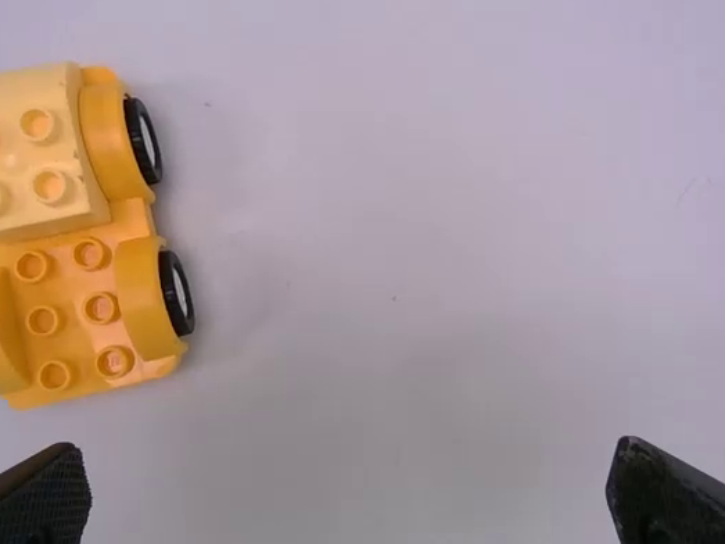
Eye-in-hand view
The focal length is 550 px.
sensor-to-surface at 560,103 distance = 20.0 centimetres
sensor-to-surface at 560,197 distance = 19.8 centimetres
sensor-to-surface at 675,269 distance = 20.3 centimetres
sensor-to-surface at 528,404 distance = 19.2 centimetres
sensor-to-surface at 255,243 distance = 18.2 centimetres
sensor-to-surface at 578,371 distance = 19.5 centimetres
